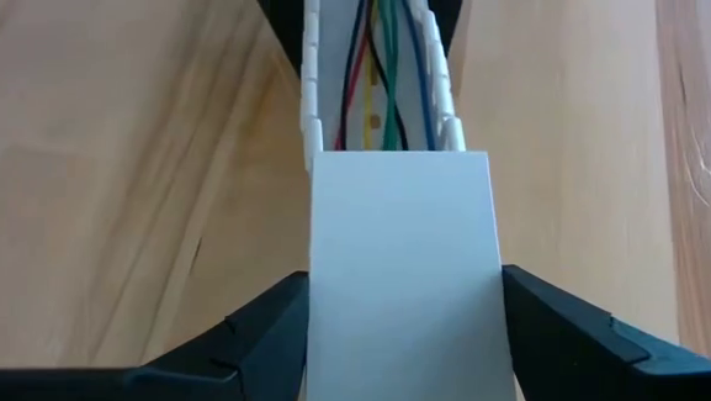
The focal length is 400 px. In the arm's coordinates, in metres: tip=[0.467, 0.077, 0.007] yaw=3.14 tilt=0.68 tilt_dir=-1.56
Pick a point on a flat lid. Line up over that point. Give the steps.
Flat lid: pixel (404, 272)
Spot straight below the gripper: (420, 290)
Offset right in the picture: about -0.005 m
Offset up in the picture: about 0.003 m
Picture right, in the arm's axes = (cos(yaw), sin(yaw)) = (cos(3.14), sin(3.14)) = (-1.000, 0.002)
Picture up, in the arm's axes = (-sin(yaw), cos(yaw)) = (-0.002, -1.000)
Move = offset right * picture right + offset up * picture up = -0.005 * (-1.000, 0.002) + 0.003 * (-0.002, -1.000) = (0.005, -0.003) m
New position = tip + move = (0.467, 0.077) + (0.005, -0.003) = (0.472, 0.074) m
Distance to move = sqrt(0.005^2 + (-0.003)^2) = 0.006 m
Lined up to begin with (within 0.02 m)? 0.006 < 0.02, so yes
